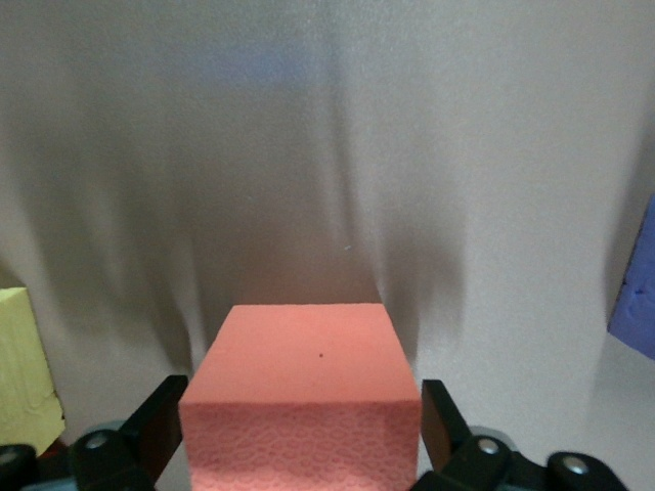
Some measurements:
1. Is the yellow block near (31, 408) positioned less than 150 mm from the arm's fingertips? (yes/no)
yes
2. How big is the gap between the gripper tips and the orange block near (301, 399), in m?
~0.071 m
